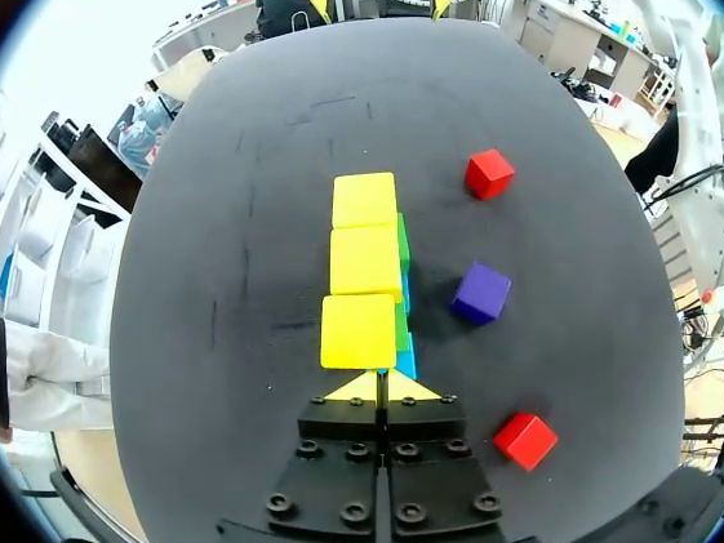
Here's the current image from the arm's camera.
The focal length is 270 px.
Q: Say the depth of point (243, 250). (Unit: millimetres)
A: Point (243, 250) sits about 231 mm away.
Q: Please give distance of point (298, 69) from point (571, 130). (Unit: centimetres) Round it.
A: About 42 cm, straight-line.
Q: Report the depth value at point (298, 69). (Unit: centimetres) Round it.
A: Roughly 34 cm.
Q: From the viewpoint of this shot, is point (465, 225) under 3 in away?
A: No.
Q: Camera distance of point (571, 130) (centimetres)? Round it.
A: Somewhere near 25 cm.
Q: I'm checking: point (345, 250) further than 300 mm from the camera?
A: No.
